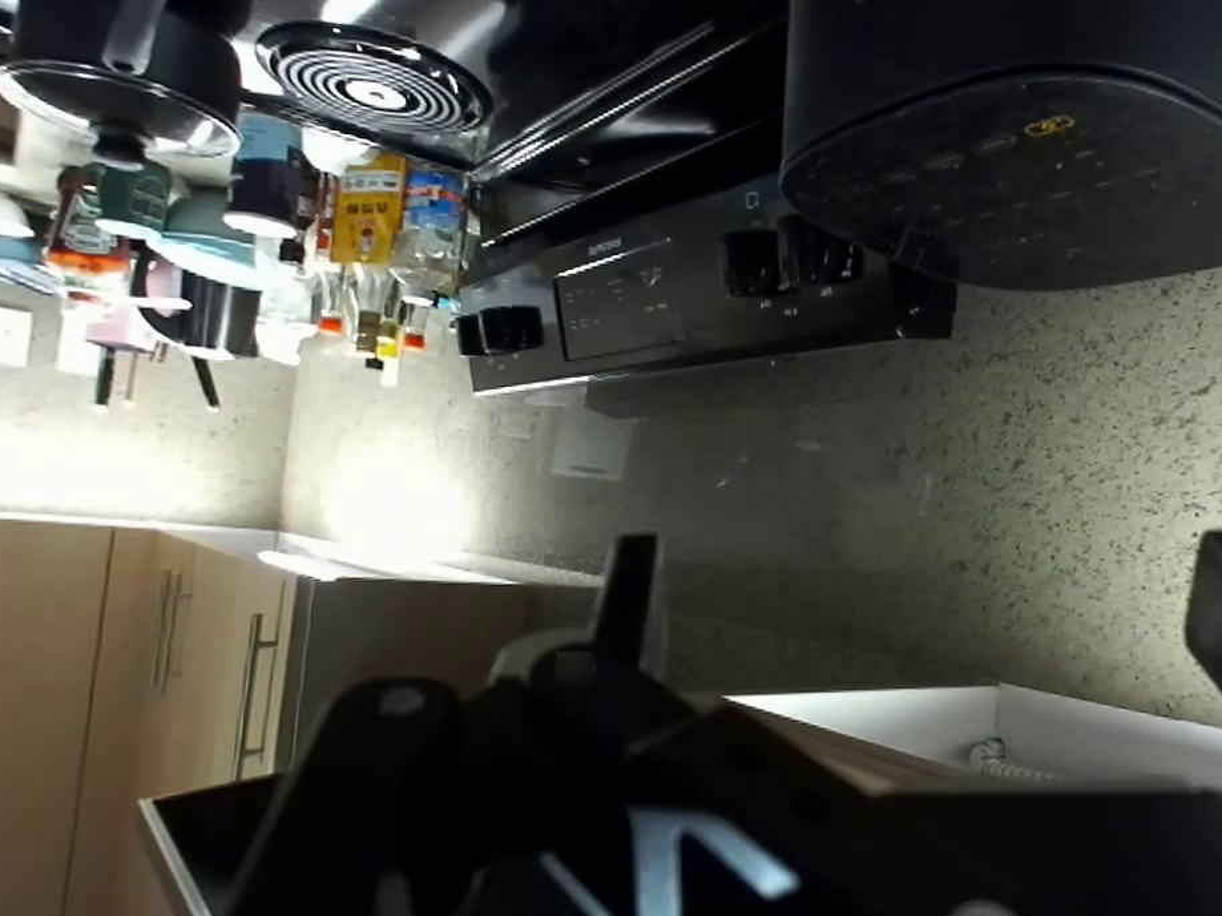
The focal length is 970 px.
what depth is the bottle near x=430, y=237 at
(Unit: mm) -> roughly 1218 mm
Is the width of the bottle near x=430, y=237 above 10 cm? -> no
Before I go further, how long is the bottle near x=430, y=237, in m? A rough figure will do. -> roughly 0.17 m
